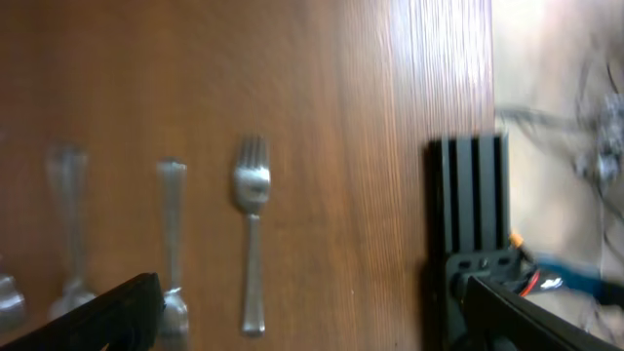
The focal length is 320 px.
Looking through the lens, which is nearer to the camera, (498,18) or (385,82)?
(385,82)

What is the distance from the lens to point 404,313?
30.5 centimetres

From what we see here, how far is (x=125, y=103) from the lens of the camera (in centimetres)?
28.5

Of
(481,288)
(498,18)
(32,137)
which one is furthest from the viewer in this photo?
(498,18)

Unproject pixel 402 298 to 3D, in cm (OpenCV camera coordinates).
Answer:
(9.0, 12.0, 30.4)

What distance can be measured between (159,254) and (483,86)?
13.47 inches

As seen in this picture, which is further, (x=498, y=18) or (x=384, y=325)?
(x=498, y=18)

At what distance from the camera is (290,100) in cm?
29.0

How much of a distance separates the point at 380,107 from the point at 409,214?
4.09 inches

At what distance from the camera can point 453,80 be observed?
11.59 inches

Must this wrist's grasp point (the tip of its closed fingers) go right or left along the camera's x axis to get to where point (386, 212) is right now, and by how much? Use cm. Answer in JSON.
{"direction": "right", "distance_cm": 7.3}

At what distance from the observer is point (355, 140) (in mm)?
294

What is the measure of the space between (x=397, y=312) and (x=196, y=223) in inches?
8.25

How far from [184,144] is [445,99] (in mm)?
245

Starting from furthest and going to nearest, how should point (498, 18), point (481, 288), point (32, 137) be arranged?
point (498, 18), point (32, 137), point (481, 288)

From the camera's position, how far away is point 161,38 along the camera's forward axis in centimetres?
28.3

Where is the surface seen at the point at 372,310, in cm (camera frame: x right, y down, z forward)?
(6.1, 13.1, 30.4)

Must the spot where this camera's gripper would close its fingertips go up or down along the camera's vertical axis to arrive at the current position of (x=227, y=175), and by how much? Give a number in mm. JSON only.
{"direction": "up", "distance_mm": 34}

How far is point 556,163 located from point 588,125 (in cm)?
15.9

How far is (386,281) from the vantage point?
0.30m

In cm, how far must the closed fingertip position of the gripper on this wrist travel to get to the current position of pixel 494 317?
5.0

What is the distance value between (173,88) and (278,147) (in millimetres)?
109

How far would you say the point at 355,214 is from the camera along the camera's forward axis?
0.30 meters

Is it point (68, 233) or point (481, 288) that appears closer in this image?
point (481, 288)

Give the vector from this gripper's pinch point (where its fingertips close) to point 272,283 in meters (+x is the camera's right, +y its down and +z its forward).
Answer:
(-0.034, 0.068, 0.204)

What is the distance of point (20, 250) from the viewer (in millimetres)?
289

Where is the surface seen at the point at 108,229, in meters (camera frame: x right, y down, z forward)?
(-0.186, 0.051, 0.290)
